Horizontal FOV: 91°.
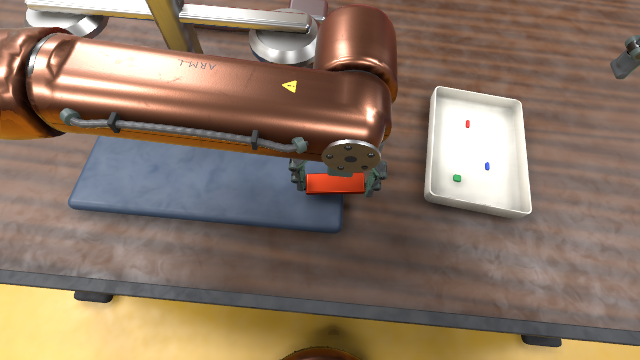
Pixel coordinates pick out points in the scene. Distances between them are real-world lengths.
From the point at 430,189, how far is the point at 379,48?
1.204 feet

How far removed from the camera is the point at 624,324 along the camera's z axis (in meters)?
0.511

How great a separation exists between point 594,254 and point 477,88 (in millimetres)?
396

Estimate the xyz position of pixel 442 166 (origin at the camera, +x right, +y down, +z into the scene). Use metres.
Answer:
(0.240, -0.026, 0.625)

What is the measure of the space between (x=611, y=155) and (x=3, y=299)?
2003mm

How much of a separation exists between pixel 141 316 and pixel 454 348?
3.989 feet

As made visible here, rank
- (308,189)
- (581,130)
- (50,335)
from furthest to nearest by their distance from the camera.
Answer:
(50,335), (581,130), (308,189)

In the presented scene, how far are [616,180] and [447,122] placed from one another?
1.119 ft

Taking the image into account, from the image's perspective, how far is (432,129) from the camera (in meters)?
0.628

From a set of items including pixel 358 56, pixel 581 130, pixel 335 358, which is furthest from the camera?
pixel 335 358

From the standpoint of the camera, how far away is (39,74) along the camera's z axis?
0.218m

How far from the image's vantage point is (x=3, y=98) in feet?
0.705

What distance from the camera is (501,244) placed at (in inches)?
22.16

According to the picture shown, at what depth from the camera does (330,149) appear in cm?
24.0

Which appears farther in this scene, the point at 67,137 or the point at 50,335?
the point at 50,335

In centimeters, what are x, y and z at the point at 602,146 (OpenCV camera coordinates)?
(58.8, -7.0, 66.2)

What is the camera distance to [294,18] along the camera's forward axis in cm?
37.2

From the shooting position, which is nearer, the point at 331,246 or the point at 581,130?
the point at 331,246

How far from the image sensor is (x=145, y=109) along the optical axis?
226 mm

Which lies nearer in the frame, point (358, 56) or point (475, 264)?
point (358, 56)

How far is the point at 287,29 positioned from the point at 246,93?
0.600 ft

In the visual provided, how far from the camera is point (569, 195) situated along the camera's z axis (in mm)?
610

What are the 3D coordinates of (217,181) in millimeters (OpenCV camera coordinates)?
(-183, 3, 569)
